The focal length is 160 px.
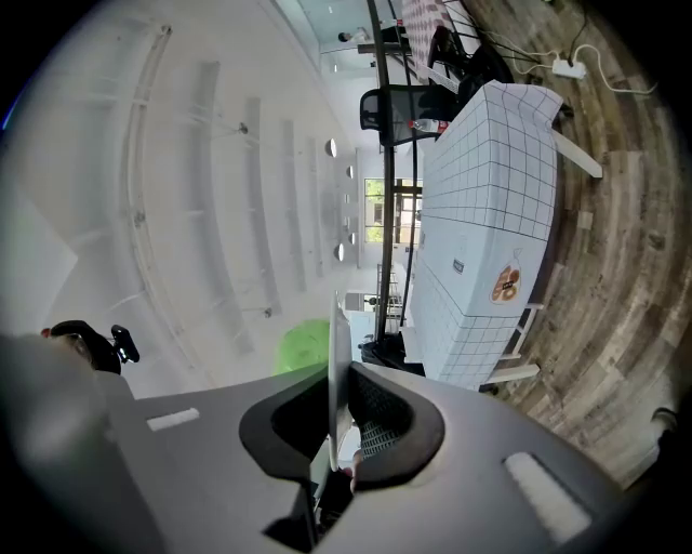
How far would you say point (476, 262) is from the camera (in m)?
0.434

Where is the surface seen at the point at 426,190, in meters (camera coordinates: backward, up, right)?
(-0.946, 0.593, 0.523)

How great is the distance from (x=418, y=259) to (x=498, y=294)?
779mm

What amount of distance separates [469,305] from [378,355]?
1.154 meters

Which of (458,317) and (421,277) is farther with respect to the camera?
(421,277)

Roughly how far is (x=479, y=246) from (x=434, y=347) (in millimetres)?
536

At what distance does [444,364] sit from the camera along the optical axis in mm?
574

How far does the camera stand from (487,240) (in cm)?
38.0

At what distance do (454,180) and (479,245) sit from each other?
1.080ft

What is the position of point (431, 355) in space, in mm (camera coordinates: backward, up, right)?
(-736, -382, 428)

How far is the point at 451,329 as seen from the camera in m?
0.573

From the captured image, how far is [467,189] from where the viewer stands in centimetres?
45.1

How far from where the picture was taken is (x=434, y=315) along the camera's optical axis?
78.8 cm

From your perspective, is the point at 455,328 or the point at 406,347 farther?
the point at 406,347

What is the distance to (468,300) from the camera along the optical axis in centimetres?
46.5

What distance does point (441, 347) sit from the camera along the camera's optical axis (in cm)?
63.5

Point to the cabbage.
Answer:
(300, 346)

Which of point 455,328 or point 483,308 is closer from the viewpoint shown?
point 483,308
